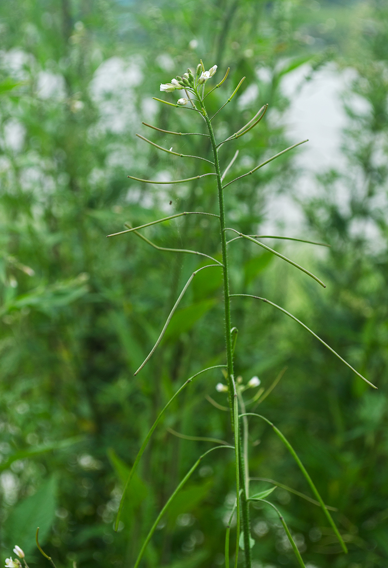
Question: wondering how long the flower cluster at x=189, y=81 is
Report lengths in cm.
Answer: 2.1 cm

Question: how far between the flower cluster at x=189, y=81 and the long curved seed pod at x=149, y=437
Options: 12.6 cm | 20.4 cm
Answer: 12.6 cm

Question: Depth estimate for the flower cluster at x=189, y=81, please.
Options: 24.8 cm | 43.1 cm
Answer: 24.8 cm

